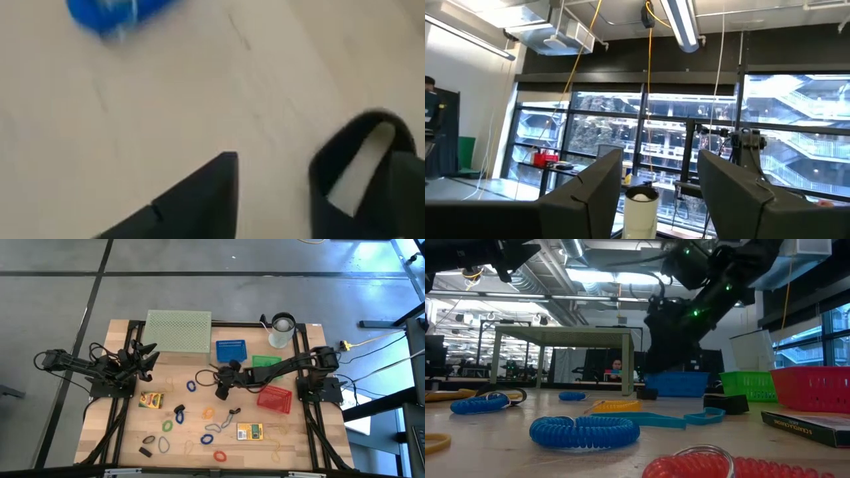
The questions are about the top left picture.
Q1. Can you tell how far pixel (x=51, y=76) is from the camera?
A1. The camera is 7.1 in from pixel (x=51, y=76).

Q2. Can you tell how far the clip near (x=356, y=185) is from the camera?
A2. The camera is 5.8 in from the clip near (x=356, y=185).

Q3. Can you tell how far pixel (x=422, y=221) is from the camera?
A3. The camera is 3.3 in from pixel (x=422, y=221).

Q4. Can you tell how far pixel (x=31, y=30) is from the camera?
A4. The camera is 7.5 in from pixel (x=31, y=30).

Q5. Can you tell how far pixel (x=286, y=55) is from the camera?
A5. The camera is 6.7 in from pixel (x=286, y=55).

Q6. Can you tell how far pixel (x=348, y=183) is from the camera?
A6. The camera is 5.8 in from pixel (x=348, y=183).

